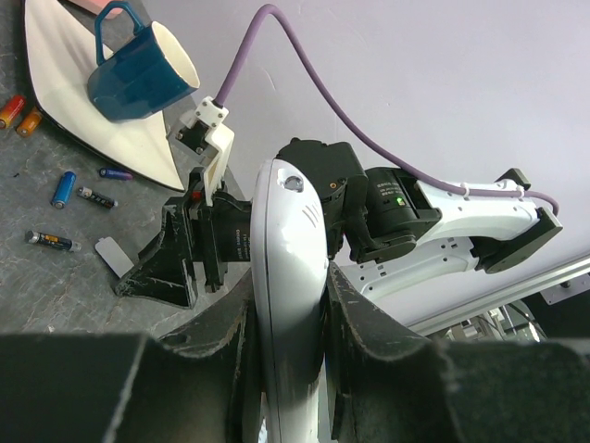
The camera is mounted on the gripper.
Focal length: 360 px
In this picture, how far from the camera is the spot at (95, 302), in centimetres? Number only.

31.7

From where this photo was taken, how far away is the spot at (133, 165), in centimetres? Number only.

44.0

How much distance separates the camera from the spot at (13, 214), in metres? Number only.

0.284

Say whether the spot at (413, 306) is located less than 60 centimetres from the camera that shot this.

No

